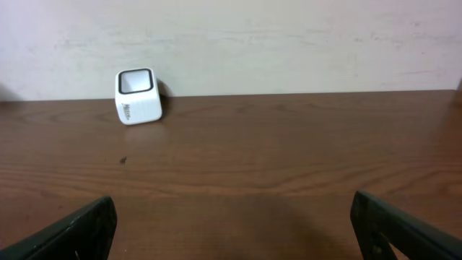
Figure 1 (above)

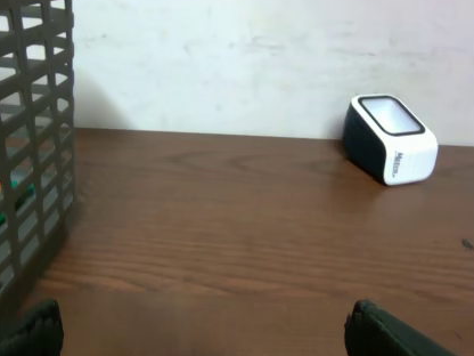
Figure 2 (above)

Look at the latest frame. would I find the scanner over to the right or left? right
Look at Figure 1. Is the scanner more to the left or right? left
